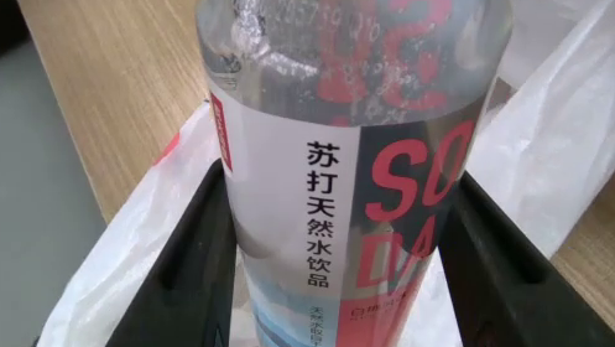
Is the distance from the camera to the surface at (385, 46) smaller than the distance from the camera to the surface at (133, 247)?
yes
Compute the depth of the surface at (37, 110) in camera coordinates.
From where the picture was taken, the surface at (37, 110) is about 124.6 centimeters away.
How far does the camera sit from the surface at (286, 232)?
From where the picture was taken, the surface at (286, 232) is about 9.0 centimeters away.
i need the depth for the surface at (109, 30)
Seen from the camera, the surface at (109, 30) lies at a depth of 37.7 centimeters.
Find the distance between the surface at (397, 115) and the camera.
The depth of the surface at (397, 115) is 7.0 centimeters.
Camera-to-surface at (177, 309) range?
The camera's distance to the surface at (177, 309) comes out to 7.7 centimeters.
